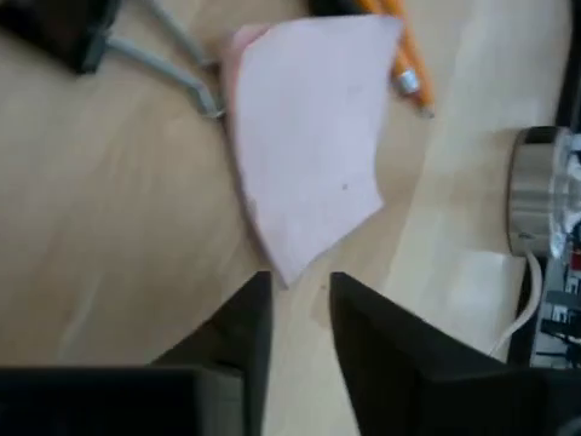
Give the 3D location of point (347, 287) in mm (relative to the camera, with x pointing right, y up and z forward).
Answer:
(13, -16, 93)

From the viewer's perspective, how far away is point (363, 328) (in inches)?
3.04

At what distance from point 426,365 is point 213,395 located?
0.111 ft

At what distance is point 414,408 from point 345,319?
30 millimetres

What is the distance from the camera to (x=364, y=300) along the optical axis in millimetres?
84

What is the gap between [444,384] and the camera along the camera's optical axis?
0.051 meters

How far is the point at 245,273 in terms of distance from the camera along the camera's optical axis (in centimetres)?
12.2

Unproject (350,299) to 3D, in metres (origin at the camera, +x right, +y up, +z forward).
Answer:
(0.013, -0.018, 0.085)

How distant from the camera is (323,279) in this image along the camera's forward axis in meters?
0.150

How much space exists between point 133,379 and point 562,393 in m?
0.038

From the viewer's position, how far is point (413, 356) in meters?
0.061

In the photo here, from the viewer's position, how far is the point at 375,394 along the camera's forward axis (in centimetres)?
7.3

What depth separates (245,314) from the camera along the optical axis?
77 mm

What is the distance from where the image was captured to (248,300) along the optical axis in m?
0.083

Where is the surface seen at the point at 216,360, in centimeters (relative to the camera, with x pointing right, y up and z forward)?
(-1.2, -2.2, 5.9)
